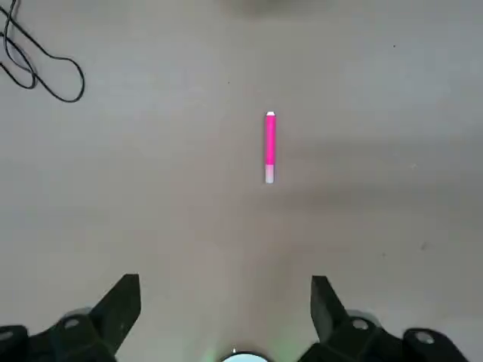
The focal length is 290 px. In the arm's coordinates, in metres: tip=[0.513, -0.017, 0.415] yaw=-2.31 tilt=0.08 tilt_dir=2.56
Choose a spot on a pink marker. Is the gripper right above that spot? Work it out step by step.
Pink marker: at (270, 121)
Where the gripper would land: (239, 166)
Offset right in the picture ≈ 0.058 m
Offset up in the picture ≈ 0.085 m
Picture right, in the arm's axes = (cos(yaw), sin(yaw)) = (cos(-2.31), sin(-2.31)) = (-0.674, -0.739)
Picture up, in the arm's axes = (-sin(yaw), cos(yaw)) = (0.739, -0.674)
Move = offset right × picture right + offset up × picture up = 0.058 × (-0.674, -0.739) + 0.085 × (0.739, -0.674) = (0.024, -0.100) m
New position = tip + move = (0.513, -0.017) + (0.024, -0.100) = (0.537, -0.117) m
Length of the move = √(0.024² + (-0.100)²) = 0.103 m
Lined up (within 0.02 m)? 0.103 ≥ 0.02, so no
